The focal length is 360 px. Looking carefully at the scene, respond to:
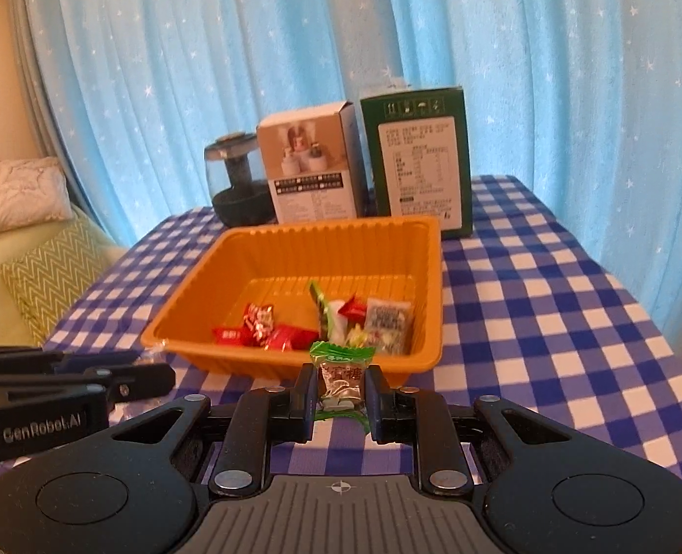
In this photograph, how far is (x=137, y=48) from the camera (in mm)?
799

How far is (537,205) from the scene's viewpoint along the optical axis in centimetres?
53.2

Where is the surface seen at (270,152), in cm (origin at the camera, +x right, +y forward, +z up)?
(-10.7, 53.4, 19.1)

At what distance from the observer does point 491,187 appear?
24.78 inches

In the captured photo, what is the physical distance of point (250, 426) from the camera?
0.074 meters

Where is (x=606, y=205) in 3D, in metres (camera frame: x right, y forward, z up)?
(0.581, 0.640, 0.161)

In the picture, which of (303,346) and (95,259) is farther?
(95,259)

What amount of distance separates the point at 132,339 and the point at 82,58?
1159 millimetres

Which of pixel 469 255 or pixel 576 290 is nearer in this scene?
pixel 576 290

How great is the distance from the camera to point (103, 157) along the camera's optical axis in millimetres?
1104

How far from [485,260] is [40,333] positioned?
1.354 m

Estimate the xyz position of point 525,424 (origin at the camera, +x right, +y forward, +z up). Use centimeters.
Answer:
(4.4, 7.5, -3.5)

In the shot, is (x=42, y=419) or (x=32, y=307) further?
(x=32, y=307)

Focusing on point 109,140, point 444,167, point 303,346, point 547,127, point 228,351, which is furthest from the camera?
point 109,140

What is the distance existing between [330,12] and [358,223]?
480mm

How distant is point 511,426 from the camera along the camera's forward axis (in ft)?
0.254

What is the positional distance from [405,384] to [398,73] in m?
0.579

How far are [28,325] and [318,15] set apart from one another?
1352 mm

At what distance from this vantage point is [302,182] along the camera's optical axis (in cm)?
55.1

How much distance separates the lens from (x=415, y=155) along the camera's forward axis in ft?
1.404

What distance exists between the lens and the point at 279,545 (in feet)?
0.134

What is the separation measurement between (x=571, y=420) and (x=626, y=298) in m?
0.187

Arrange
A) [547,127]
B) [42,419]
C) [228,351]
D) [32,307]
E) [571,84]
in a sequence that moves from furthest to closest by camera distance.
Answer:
[32,307] → [547,127] → [571,84] → [228,351] → [42,419]
